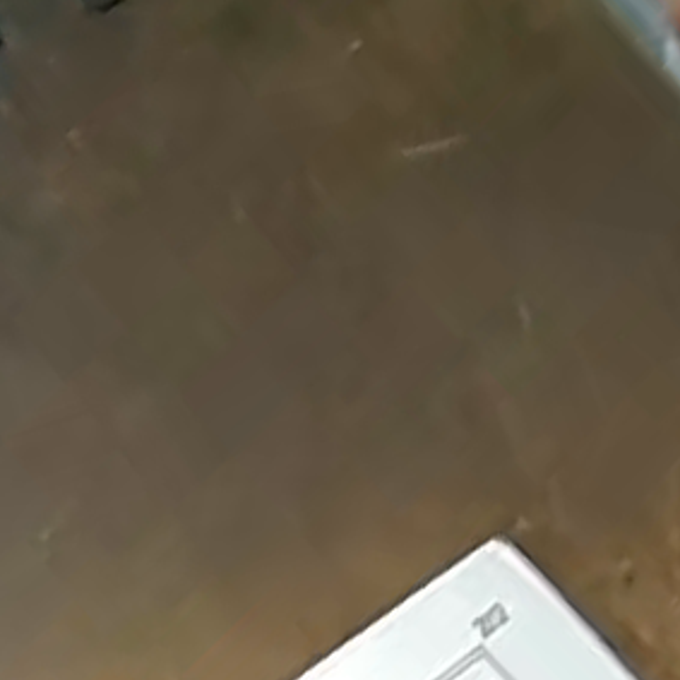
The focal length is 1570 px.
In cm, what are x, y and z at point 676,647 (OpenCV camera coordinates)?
(8.7, 7.9, 40.6)

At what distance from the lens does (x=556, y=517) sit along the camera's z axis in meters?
0.420

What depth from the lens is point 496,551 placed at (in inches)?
15.80

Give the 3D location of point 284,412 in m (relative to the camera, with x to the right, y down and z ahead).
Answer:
(-0.015, 0.020, 0.445)

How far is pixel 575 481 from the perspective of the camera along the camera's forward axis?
1.404 feet

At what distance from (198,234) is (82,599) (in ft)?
0.416

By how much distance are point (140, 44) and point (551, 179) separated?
147 mm

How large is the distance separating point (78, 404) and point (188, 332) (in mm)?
39

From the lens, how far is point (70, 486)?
0.424m

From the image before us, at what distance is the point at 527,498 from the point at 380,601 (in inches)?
2.00

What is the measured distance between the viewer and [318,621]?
40.0cm

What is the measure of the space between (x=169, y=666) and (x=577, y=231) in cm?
17.8

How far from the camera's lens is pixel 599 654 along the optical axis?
15.17 inches

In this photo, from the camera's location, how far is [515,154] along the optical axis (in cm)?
48.8

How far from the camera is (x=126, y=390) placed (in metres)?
0.444

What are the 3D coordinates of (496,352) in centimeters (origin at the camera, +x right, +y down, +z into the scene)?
(4.6, 0.3, 45.8)

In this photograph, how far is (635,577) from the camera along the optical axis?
1.358 ft
